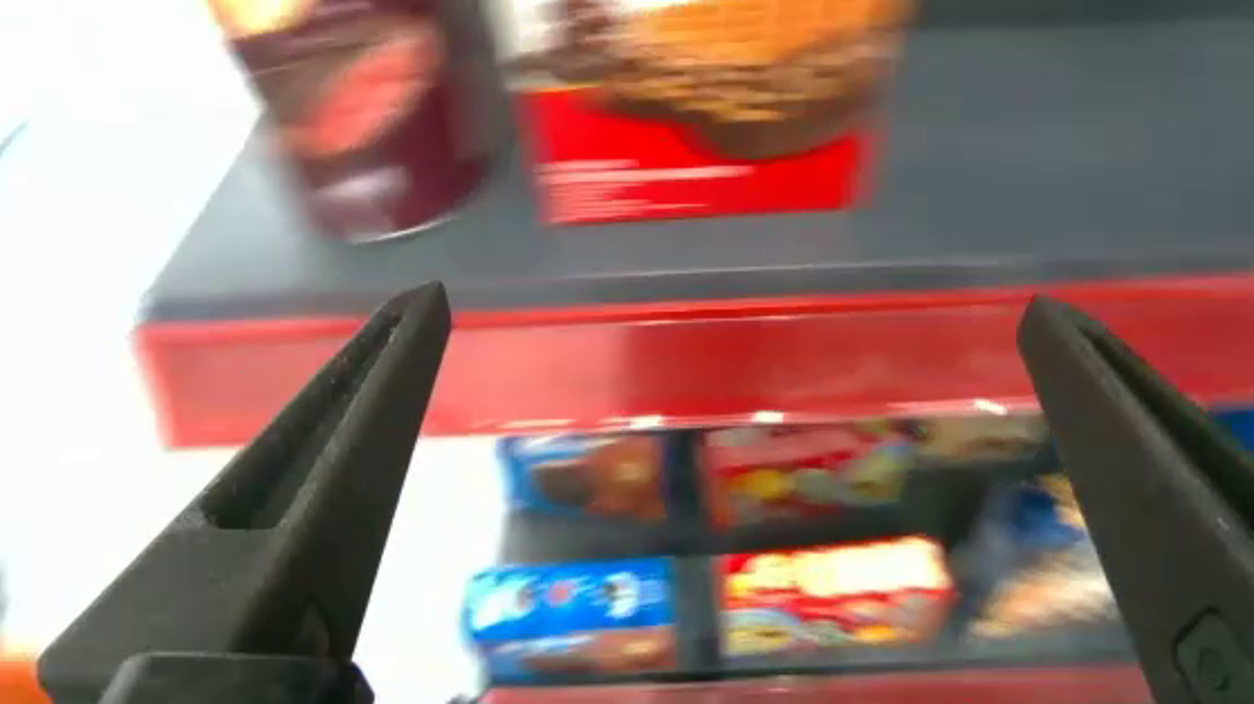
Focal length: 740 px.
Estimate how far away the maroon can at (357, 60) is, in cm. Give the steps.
Physical size ≈ 5.8 cm
Endpoints: (268, 103), (460, 11)
Size in pixels = √((460 - 268)² + (103 - 11)²) = 213 px
Depth = focal length · physical size / size in pixels = 740 · 5.8 / 213 = 20.2 cm
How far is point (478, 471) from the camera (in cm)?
60.6
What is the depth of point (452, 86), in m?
0.213
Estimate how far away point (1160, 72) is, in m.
0.274
